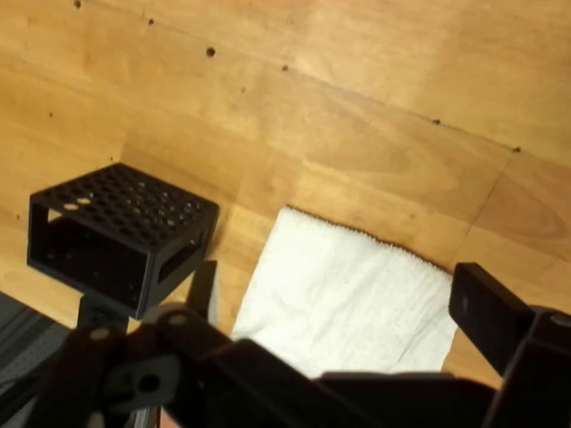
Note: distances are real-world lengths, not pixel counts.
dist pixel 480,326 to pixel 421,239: 11.8 in
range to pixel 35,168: 21.3 in
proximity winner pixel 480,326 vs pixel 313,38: pixel 480,326
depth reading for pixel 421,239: 17.2 in
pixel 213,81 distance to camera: 17.1 in
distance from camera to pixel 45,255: 16.1 in
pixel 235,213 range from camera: 19.0 in
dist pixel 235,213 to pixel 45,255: 7.8 in
